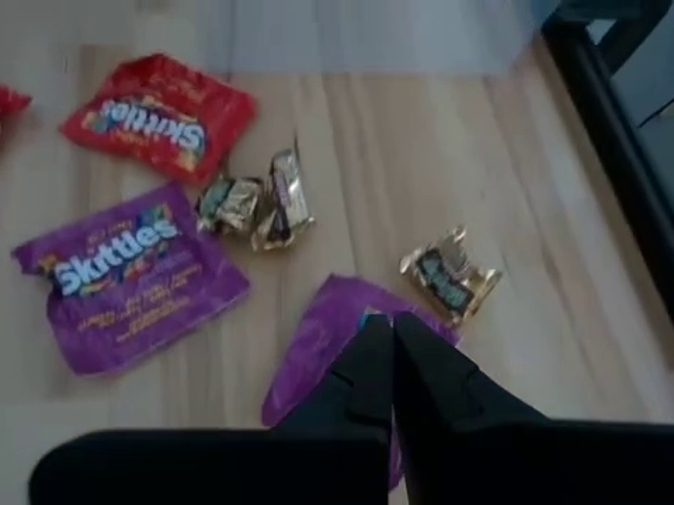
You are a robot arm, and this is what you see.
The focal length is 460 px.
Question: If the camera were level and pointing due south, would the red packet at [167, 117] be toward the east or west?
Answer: East

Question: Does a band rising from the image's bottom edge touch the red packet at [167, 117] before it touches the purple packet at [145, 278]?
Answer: No

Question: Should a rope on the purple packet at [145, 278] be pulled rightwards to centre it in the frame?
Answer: Yes

